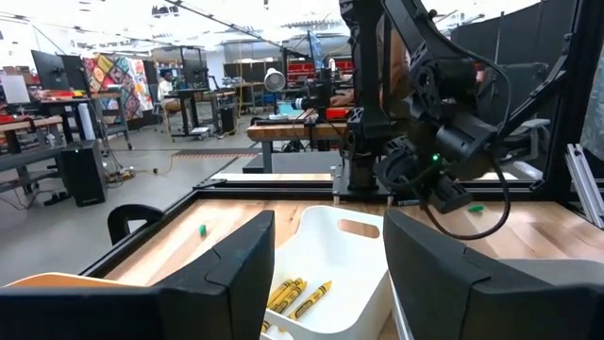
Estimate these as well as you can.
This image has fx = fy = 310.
Estimate the real-world distance between point (62, 77) and point (22, 43). Use cm. Roughly is fine. Tell me briefly.
Answer: Straight line: 155 cm.
In terms of depth, which comes first from the camera: point (504, 126) or point (62, 77)? Tell me briefly.
Answer: Closer: point (504, 126)
From where this photo was taken, how far away is point (259, 189)? Use cm. Roughly is fine. Tell me briefly.
Answer: 69 cm, roughly.
Which sits in front relative to the camera, point (541, 22) or point (368, 304)? Tell me briefly.
Answer: Point (368, 304).
